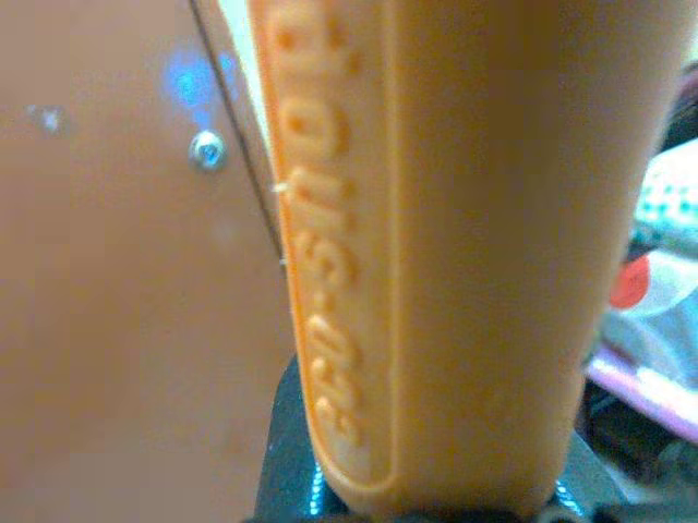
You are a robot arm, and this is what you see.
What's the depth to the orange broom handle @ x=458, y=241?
Approx. 4.9 cm.
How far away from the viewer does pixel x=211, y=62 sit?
Approx. 69.3 cm.
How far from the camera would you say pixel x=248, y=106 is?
Approx. 71.7 cm.
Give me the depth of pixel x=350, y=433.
Approx. 6.6 cm.
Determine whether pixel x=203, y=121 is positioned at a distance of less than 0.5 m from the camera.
No.
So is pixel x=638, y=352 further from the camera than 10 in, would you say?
Yes.
